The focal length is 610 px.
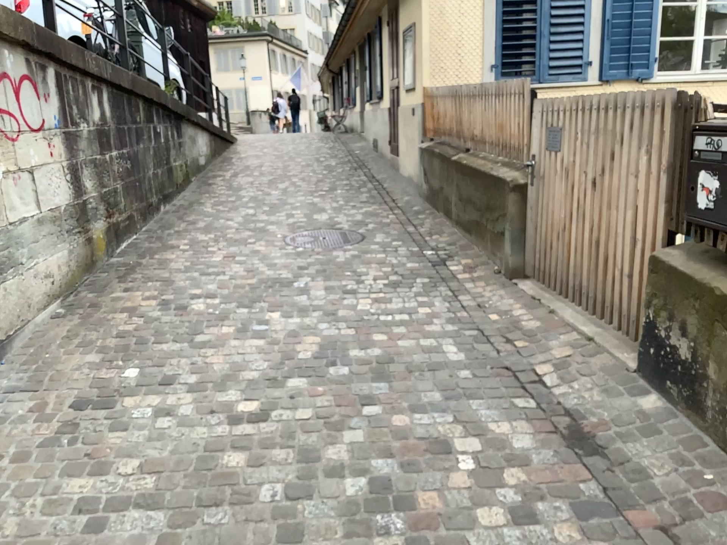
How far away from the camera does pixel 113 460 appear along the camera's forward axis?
2309mm

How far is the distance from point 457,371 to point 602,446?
822 millimetres

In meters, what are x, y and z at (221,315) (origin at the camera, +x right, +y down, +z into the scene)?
(-0.84, 0.26, 3.76)

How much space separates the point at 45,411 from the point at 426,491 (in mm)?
1668

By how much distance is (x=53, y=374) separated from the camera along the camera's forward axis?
9.77 ft

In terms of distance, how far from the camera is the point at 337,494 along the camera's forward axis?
2.13m

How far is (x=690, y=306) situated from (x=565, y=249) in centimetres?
131

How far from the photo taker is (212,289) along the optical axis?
4.22 meters

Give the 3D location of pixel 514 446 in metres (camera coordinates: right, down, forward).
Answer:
(0.62, 0.69, 2.42)

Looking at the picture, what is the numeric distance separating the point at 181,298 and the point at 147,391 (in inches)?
51.6

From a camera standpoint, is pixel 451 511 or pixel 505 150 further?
pixel 505 150

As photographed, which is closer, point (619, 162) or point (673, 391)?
point (673, 391)

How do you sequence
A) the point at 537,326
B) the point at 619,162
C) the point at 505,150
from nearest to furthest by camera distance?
the point at 619,162 → the point at 537,326 → the point at 505,150

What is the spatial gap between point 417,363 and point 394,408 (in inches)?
19.4

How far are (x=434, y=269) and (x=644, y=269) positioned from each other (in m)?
2.02

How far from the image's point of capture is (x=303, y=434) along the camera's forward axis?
2.49 meters

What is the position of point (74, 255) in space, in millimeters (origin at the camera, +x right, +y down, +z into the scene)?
(-1941, -119, 4176)

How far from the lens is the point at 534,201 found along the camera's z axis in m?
4.04

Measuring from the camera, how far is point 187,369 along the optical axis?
3043 mm

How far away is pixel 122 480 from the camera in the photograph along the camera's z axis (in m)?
2.20

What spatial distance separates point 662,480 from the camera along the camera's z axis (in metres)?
2.16

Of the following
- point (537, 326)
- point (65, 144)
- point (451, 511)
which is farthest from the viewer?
point (65, 144)

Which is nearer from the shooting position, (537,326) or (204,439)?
(204,439)
